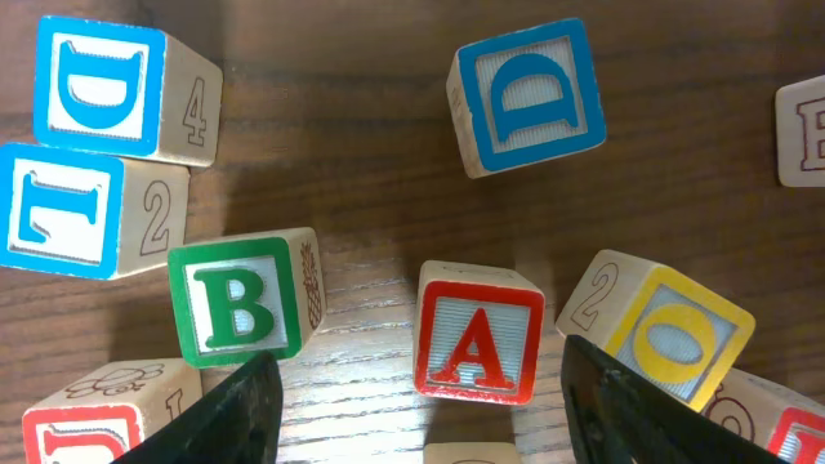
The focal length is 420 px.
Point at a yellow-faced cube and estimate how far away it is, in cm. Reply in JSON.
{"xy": [663, 324], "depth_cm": 10.0}
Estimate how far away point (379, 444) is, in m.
0.135
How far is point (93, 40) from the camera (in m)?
0.097
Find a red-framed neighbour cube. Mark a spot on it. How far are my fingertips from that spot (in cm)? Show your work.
Where the fingertips would meet: pixel (407, 383), depth ≈ 9.5 cm
Red-framed neighbour cube: pixel (480, 317), depth ≈ 10.0 cm
Ahead = object depth − fingertip depth = 10.0 − 9.5 = 0.5 cm
Right of the fingertips ≈ 1.7 cm
Down from the fingertips ≈ -1.4 cm
Straight-line distance = √(ahead² + right² + down²) = √(0.5² + 1.7² + (-1.4)²) = 2.3 cm
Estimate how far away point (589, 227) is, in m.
0.129
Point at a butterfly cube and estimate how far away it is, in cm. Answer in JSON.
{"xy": [90, 423], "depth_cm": 10.3}
